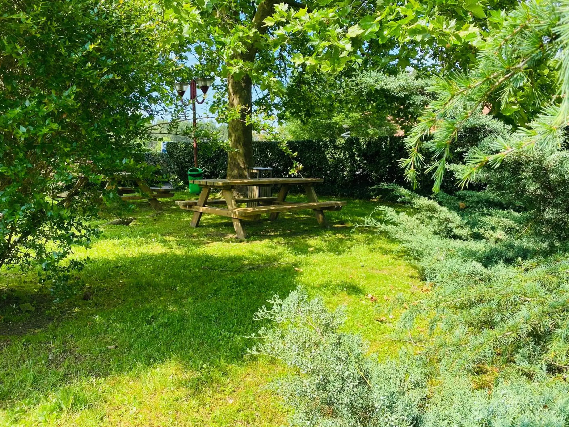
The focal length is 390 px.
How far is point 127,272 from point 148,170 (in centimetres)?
180

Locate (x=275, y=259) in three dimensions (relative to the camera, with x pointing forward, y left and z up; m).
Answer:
(5.43, 0.12, -0.64)

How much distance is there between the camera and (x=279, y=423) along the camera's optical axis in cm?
222

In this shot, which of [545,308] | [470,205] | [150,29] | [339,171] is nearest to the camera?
[545,308]

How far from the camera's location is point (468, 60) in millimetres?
4272

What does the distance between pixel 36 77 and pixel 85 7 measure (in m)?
0.70

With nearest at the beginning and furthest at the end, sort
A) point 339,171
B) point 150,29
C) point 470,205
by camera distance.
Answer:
1. point 150,29
2. point 470,205
3. point 339,171

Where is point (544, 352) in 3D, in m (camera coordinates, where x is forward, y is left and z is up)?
(1.99, -1.30, -0.70)

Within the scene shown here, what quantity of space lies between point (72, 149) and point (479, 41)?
112 inches

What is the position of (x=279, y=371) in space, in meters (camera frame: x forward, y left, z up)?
(2.70, 0.03, -1.09)

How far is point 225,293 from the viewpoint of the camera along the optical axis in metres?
4.05

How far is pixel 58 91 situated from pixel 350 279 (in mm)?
3484

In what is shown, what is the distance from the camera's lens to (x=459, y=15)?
394 cm

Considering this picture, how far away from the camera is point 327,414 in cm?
167

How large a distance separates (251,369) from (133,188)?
1.85 metres

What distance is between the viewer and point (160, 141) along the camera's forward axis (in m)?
5.61

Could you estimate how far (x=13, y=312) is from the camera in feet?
11.2

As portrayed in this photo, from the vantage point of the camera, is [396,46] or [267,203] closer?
[396,46]

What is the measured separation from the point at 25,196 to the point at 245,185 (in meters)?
5.34

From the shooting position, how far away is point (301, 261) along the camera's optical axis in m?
5.31

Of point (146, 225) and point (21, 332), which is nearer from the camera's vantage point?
point (21, 332)

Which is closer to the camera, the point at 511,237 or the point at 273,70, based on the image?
the point at 511,237

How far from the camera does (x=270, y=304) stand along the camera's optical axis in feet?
12.4
